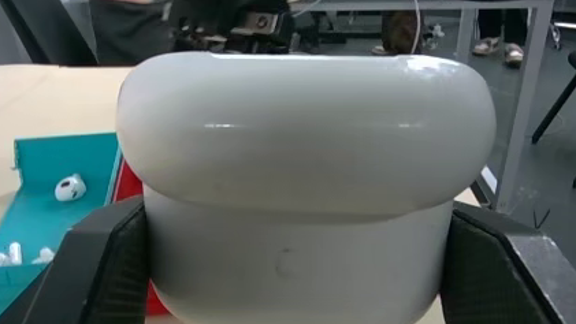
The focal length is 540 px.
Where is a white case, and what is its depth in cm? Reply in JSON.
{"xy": [304, 194], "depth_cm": 7.6}
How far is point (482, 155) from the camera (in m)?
0.076
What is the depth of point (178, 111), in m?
0.075
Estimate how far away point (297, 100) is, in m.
0.074
